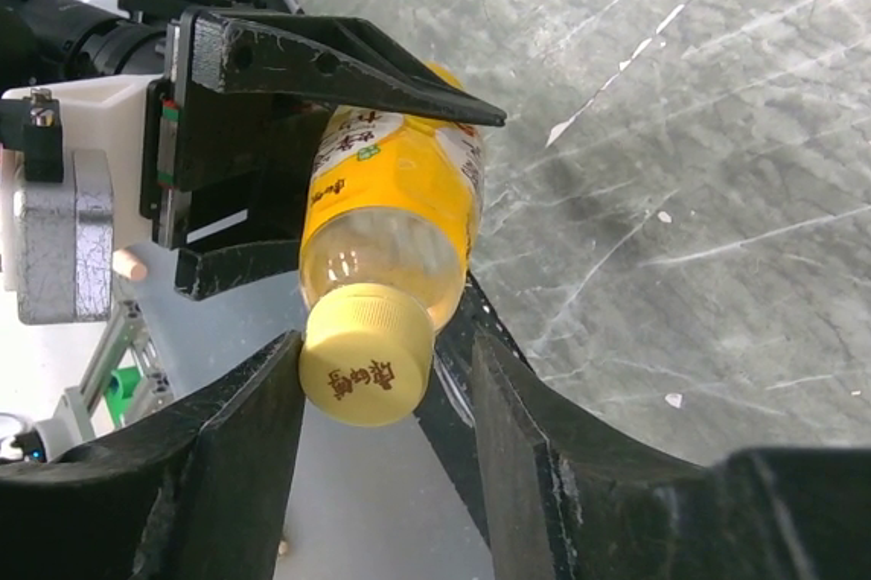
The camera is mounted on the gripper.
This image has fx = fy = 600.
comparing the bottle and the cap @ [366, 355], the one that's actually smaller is the cap.
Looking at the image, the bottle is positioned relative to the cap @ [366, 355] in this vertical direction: up.
